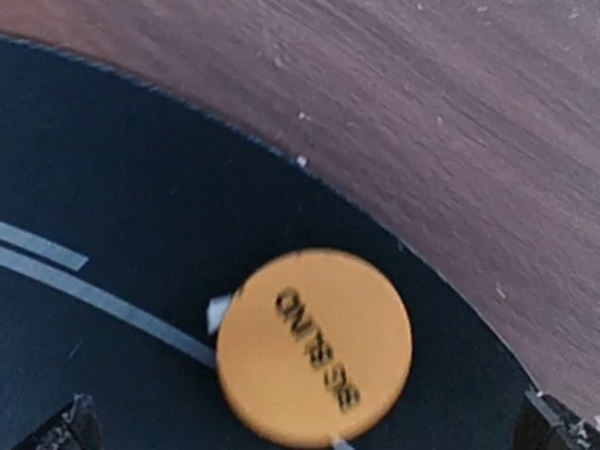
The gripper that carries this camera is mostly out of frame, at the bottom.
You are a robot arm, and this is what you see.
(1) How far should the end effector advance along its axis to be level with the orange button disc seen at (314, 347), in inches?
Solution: Approx. 1.3 inches.
